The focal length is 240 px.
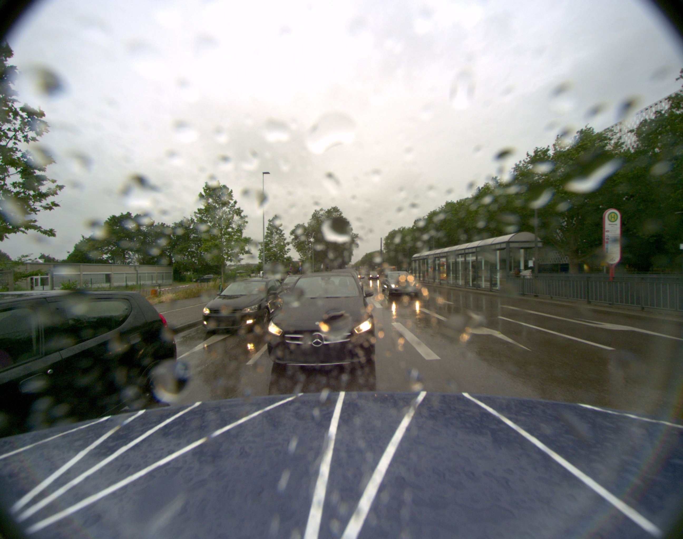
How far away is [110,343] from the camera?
267 cm

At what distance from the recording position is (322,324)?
3.54 meters

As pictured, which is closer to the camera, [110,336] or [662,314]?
[110,336]

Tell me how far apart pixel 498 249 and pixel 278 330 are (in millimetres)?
13256

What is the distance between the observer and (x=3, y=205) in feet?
22.9

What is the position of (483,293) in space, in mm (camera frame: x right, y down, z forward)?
(8117, 1207, 13822)

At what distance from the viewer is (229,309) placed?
238 inches

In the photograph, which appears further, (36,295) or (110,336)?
(36,295)

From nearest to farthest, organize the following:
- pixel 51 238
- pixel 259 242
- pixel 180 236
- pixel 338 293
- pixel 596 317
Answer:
1. pixel 338 293
2. pixel 596 317
3. pixel 51 238
4. pixel 259 242
5. pixel 180 236

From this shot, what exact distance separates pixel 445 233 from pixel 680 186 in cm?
3297

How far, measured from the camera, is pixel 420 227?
6473cm

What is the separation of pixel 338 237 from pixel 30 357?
55.5 metres

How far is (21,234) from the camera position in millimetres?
6702

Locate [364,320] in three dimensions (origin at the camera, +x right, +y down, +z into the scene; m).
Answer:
(0.36, 0.81, 4.02)

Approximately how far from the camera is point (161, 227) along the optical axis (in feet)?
188

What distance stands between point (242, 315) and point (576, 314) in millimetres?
10321

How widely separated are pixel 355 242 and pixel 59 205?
57535 millimetres

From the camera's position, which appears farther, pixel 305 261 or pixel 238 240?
pixel 305 261

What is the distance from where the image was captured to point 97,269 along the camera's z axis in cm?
3825

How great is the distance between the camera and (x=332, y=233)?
56.7 meters

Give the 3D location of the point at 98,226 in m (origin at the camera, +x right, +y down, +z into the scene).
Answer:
(-53.80, -10.04, 52.74)

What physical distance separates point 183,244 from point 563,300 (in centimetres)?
6267

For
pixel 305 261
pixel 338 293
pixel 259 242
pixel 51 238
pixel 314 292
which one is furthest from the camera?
pixel 305 261
